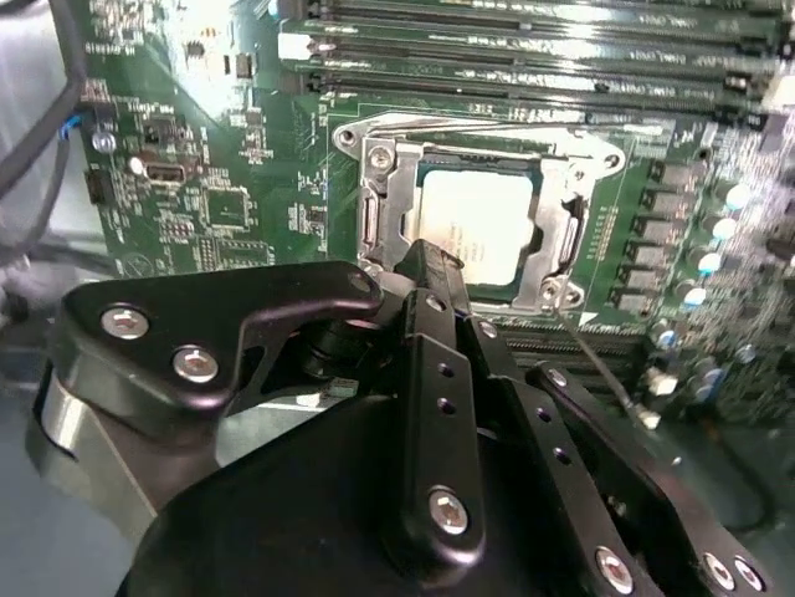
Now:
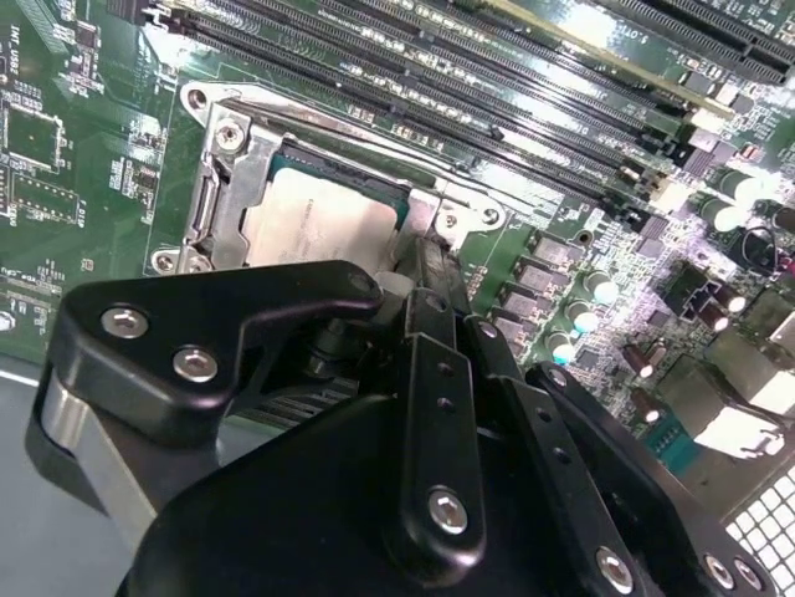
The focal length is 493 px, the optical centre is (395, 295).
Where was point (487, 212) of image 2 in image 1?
[608, 158]
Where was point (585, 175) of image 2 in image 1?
[692, 98]
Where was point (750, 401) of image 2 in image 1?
out of view
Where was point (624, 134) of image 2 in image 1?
[721, 50]
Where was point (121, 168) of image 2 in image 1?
[296, 212]
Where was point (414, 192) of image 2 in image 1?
[540, 160]
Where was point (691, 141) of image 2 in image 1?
[790, 35]
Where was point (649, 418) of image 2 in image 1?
out of view
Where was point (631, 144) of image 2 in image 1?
[731, 57]
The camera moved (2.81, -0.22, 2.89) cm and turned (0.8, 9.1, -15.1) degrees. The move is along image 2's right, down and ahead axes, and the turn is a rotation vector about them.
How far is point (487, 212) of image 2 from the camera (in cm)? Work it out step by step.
Same point in image 1: (608, 158)
Lens distortion: small
Corrected for the turn = (608, 158) rotated by (-0.8, -9.1, 15.1) degrees = (546, 220)
Parallax in x = 546 − 487 = 59 px
Pixels from centre = 546 − 395 = 151 px
Depth = (focal length × move right − pixels from centre × move ahead) ÷ parallax = (493 × 2.81 − 151 × 2.89) ÷ 59 = (1385.33 − 436.39) ÷ 59 = 948.94 ÷ 59 = 16.1 cm
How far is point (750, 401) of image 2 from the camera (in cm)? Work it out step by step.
Same point in image 1: out of view, so can't triangulate
Depth ≈ 15.7 cm
